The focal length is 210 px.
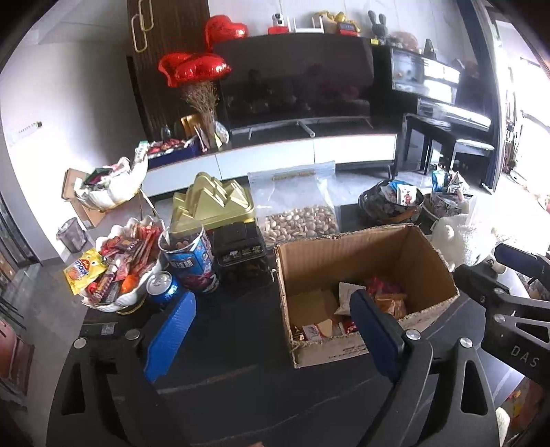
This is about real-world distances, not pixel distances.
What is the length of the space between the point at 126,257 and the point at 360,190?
1375 mm

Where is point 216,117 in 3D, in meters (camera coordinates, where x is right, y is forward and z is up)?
(-0.405, 1.317, 0.840)

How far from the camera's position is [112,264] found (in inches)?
14.08

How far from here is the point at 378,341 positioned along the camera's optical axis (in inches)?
3.04

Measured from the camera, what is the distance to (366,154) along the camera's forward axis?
1338 mm

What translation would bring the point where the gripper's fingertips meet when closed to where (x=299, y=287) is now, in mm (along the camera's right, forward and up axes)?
(49, 241, -63)

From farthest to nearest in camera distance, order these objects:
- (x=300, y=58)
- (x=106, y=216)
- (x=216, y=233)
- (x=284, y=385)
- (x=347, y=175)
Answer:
(x=106, y=216)
(x=347, y=175)
(x=300, y=58)
(x=216, y=233)
(x=284, y=385)

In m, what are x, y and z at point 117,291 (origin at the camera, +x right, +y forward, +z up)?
(-0.308, 0.327, -0.116)

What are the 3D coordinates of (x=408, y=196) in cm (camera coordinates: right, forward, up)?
(36.1, 47.1, 10.0)

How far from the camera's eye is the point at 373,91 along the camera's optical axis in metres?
1.27

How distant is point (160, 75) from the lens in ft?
3.60

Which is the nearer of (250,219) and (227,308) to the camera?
(227,308)

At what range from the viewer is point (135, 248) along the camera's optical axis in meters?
0.40

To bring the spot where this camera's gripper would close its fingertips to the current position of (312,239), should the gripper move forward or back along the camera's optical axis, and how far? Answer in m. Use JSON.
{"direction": "forward", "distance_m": 0.165}

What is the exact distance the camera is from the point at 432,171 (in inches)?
18.75

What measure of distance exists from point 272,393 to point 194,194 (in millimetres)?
422

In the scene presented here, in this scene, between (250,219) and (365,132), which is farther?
(365,132)

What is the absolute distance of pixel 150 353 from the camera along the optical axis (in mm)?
67

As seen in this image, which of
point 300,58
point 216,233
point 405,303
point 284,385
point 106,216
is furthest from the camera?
point 106,216

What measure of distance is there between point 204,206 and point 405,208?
1.593 feet

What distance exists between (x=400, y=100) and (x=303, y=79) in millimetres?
730

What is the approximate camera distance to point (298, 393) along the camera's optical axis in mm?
259

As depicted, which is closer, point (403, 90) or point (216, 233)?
point (216, 233)

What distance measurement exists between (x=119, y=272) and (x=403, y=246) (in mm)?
555

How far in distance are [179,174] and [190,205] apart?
102.2 centimetres

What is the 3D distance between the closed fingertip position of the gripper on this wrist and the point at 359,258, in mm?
248

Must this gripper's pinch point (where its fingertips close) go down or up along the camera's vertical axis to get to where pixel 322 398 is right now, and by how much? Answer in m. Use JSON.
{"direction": "down", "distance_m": 0.220}
